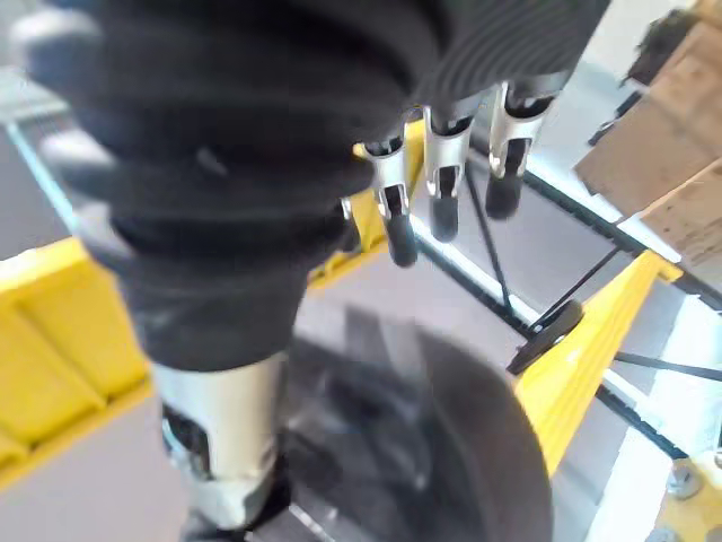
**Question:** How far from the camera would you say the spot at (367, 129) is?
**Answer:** 2.5 inches.

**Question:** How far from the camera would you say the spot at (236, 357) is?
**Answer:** 2.8 inches.

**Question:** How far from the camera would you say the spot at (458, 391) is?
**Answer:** 3.3 inches.

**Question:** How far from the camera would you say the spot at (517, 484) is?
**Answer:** 3.4 inches.

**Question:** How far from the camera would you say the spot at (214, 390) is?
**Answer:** 2.9 inches.

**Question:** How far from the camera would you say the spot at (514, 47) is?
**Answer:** 3.0 inches.

